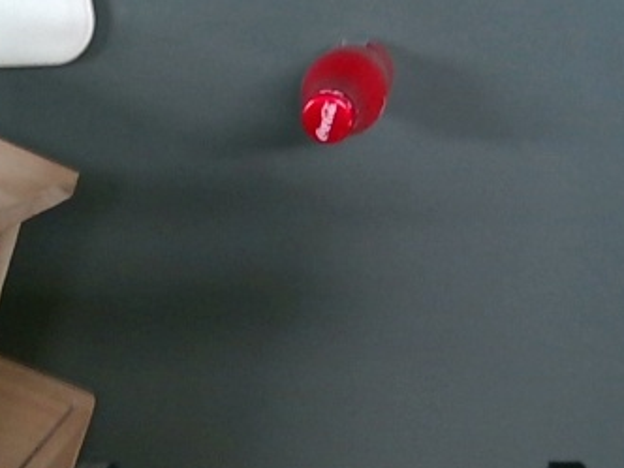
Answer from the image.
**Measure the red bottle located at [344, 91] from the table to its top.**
18.1 cm

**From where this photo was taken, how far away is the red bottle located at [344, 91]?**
39.0 cm

